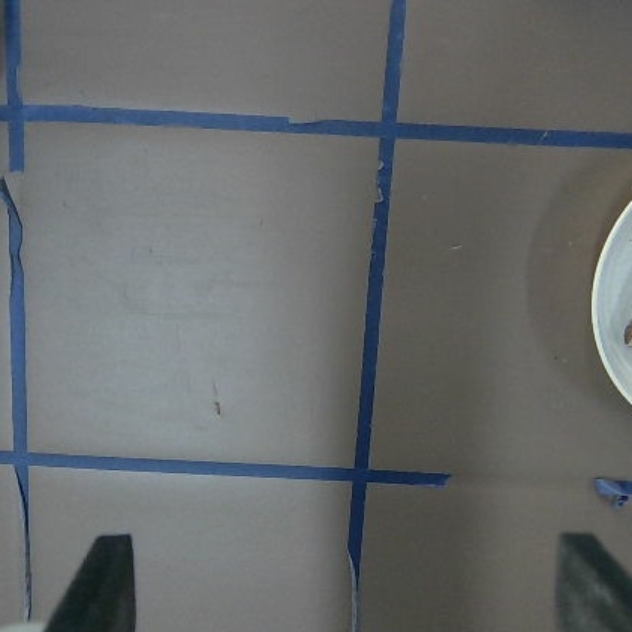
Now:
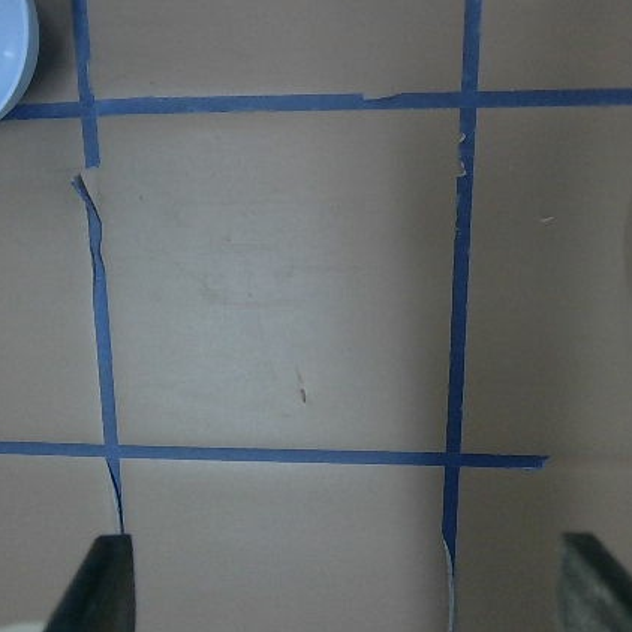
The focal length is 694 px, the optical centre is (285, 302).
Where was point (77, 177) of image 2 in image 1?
[0, 180]
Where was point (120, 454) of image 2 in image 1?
[29, 462]
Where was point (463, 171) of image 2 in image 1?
[380, 197]
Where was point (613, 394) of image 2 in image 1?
[512, 417]
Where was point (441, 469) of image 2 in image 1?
[348, 484]
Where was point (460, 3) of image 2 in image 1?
[383, 39]
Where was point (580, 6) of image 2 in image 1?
[492, 51]
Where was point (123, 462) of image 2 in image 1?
[32, 469]
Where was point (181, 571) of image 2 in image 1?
hidden
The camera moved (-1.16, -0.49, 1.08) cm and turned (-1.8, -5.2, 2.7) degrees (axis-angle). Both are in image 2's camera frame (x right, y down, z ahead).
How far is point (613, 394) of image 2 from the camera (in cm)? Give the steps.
Same point in image 1: (512, 417)
Lens distortion: small
With the camera's turn undone = (512, 417) rotated by (1.8, 5.2, -2.7) degrees = (588, 386)
Parallax in x = 588 − 613 = -25 px
Pixels from centre = 588 − 285 = 303 px
Depth = (focal length × move right − pixels from centre × move ahead) / parallax = (694 × (-1.16) − 303 × 1.08) / (-25) = (-805.04 − 327.24) / (-25) = -1132.28 / (-25) = 45.3 cm
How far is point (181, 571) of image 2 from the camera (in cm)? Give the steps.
Same point in image 1: hidden, so can't triangulate
Depth ≈ 51.5 cm
